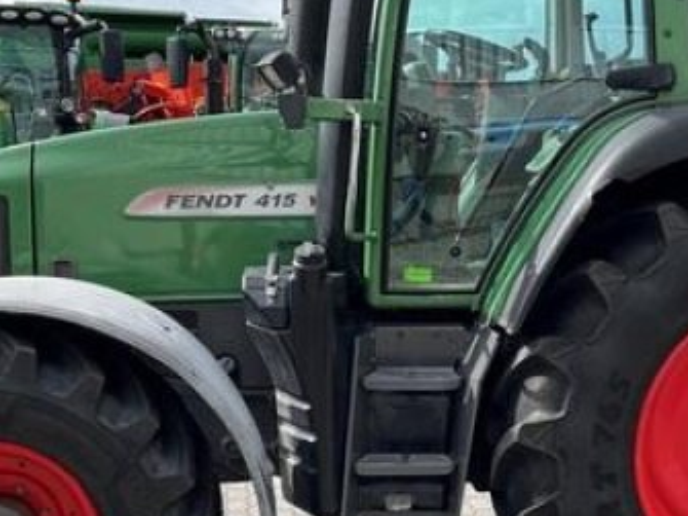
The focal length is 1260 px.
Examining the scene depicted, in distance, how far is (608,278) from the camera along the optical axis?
3.23m

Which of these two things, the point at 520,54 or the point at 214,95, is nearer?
the point at 520,54

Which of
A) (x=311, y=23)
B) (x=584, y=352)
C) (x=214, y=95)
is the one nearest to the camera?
(x=584, y=352)

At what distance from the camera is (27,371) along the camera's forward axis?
322 cm

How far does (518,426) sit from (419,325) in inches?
24.1

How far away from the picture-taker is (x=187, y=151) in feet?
13.1

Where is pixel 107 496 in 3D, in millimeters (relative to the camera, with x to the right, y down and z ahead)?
(-599, 607, 3227)

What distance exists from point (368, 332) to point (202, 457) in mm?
633

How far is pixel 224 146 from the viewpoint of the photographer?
3.99 meters

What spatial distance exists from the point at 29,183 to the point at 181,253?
0.51 metres

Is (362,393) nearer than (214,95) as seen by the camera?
Yes

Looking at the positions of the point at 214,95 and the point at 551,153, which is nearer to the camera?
the point at 551,153

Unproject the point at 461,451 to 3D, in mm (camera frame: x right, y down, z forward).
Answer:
(329, 542, 3508)

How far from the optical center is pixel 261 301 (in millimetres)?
3780

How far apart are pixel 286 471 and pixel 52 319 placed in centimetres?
87

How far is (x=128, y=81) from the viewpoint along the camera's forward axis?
16263mm

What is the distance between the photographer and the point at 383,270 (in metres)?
3.73

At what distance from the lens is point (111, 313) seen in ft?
11.0

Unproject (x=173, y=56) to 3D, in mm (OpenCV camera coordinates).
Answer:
(-1566, -1853, 11964)

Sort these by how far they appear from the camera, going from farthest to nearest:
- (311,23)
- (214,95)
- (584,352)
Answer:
(214,95), (311,23), (584,352)

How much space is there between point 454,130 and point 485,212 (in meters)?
0.26

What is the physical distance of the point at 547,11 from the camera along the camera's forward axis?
364 cm

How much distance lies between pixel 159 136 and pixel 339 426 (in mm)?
1089
